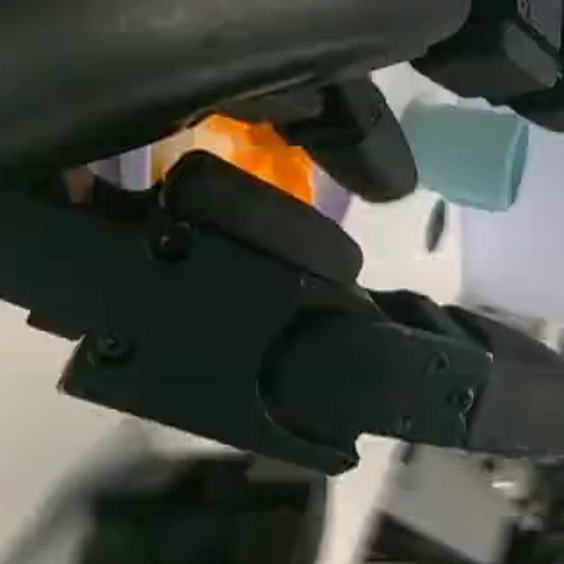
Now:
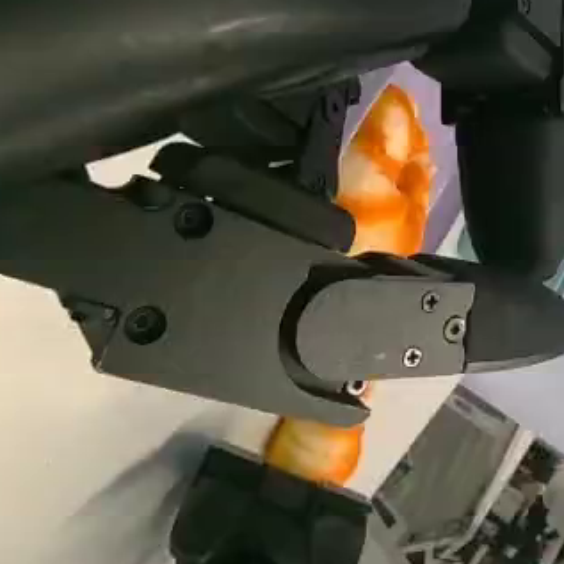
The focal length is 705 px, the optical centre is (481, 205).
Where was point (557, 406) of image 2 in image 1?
[560, 289]
